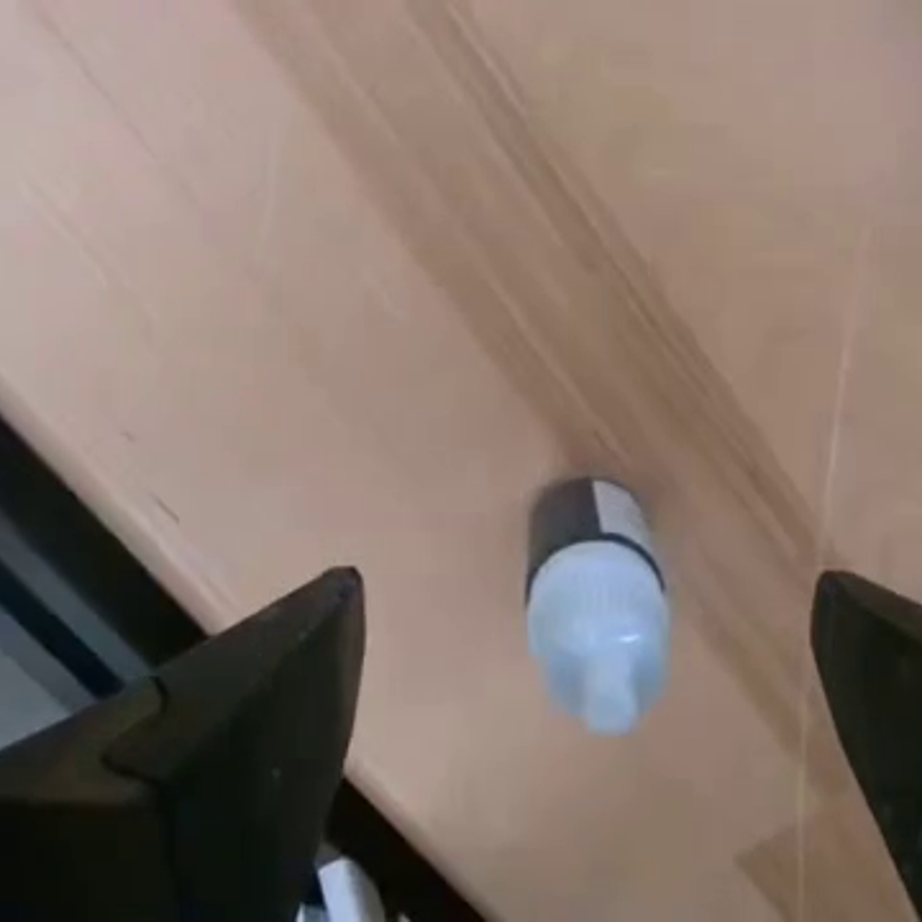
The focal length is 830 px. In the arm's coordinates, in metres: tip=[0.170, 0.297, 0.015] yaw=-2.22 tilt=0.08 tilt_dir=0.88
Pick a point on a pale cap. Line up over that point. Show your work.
Pale cap: at (595, 598)
Spot straight below the gripper: (604, 604)
Gap right in the picture ≈ -0.002 m
Gap up in the picture ≈ 0.009 m
Picture right, in the arm's axes = (cos(yaw), sin(yaw)) = (cos(-2.22), sin(-2.22)) = (-0.605, -0.797)
Picture up, in the arm's axes = (-sin(yaw), cos(yaw)) = (0.797, -0.605)
Move = gap right × picture right + gap up × picture up = -0.002 × (-0.605, -0.797) + 0.009 × (0.797, -0.605) = (0.008, -0.004) m
Target = tip + move = (0.170, 0.297) + (0.008, -0.004) = (0.178, 0.293) m
Length of the move = √(0.008² + (-0.004)²) = 0.009 m
Lined up to begin with (within 0.02 m)? 0.009 < 0.02, so yes
